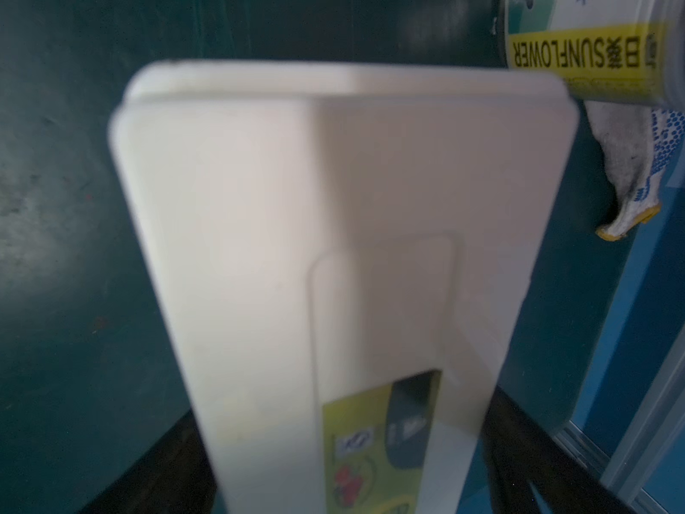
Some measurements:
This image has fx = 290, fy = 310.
For this image, determine the depth of the dotted work glove at 629,169. around 0.207 meters
What distance separates point 81,437 from the camera? around 0.151 meters
Point 82,363 — depth? around 0.136 meters
For this image, is the camera closer to point 483,241 or not, when compared with point 32,448? yes
How much more distant from the viewpoint is point 583,231 than point 189,494? around 0.182 meters
what is distance of point 373,319 to the camera around 0.062 meters
